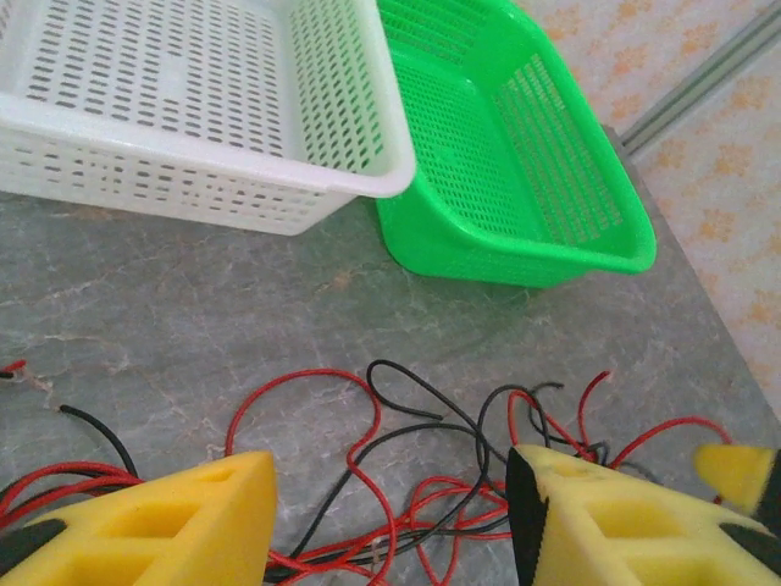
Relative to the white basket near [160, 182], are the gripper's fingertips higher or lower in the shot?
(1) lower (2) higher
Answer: (1) lower
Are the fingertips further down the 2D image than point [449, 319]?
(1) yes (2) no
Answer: (1) yes
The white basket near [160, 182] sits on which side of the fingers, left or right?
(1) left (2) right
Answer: (1) left
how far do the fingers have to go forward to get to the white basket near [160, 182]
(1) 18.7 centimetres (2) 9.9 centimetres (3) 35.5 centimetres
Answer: (1) 18.7 centimetres
